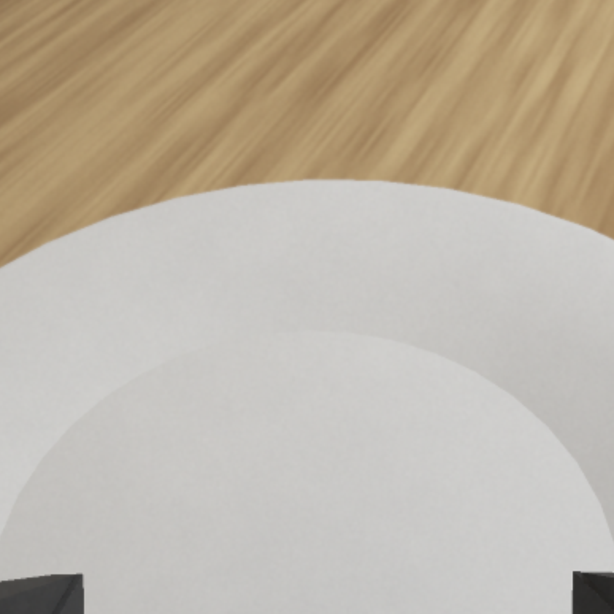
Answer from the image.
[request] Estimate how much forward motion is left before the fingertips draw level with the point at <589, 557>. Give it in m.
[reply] 0.029 m more.
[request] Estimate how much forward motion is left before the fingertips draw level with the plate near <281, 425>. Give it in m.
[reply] 0.064 m more.
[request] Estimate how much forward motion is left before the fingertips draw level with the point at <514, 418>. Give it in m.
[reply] 0.059 m more.
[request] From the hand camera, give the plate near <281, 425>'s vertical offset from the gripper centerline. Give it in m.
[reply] Should be 0.020 m up.
